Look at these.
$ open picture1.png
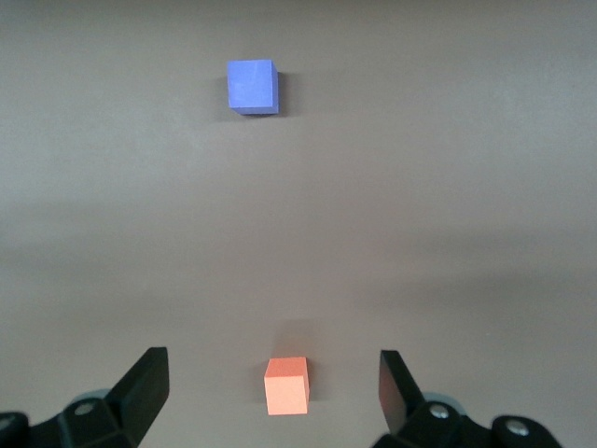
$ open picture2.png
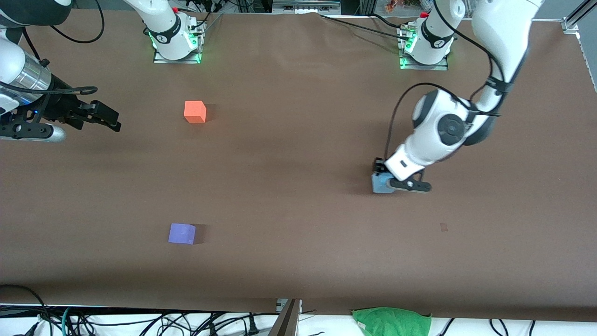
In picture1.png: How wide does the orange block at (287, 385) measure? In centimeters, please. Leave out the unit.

6.9

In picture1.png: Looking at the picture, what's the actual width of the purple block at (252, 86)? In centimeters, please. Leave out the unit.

6.7

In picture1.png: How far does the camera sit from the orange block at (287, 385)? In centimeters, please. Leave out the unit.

54.1

